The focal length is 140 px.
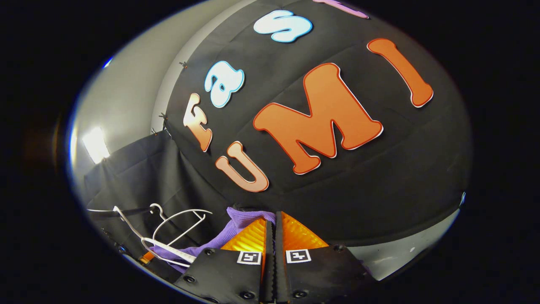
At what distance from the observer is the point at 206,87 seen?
0.564m

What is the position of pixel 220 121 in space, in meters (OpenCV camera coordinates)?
(-0.244, -0.185, 0.605)

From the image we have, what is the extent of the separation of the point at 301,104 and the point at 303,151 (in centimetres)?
19.1

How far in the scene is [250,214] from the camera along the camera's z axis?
130 mm

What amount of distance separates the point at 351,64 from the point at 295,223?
476mm

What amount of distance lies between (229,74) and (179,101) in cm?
48.3

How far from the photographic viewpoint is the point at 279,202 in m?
0.705

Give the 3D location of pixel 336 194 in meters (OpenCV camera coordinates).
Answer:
(0.289, 0.193, 0.522)

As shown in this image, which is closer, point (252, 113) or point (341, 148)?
point (341, 148)

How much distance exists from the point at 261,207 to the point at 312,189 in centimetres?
40.7

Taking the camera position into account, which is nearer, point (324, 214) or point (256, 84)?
point (256, 84)

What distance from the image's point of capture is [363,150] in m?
0.383

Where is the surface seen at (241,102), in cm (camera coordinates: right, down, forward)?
(-12.2, -24.9, 51.2)

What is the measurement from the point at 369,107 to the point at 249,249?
46.5 centimetres

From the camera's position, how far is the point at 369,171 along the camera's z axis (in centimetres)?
40.4

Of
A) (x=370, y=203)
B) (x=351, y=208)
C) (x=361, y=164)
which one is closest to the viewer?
(x=361, y=164)

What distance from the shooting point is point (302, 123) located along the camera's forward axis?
435 mm

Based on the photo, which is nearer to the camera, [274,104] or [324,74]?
[324,74]

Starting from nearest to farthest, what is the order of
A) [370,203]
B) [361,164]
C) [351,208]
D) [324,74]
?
1. [324,74]
2. [361,164]
3. [370,203]
4. [351,208]

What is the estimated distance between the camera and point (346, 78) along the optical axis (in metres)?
0.303

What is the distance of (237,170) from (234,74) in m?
0.547

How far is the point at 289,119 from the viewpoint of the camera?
1.470 feet

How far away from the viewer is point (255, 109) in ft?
1.627
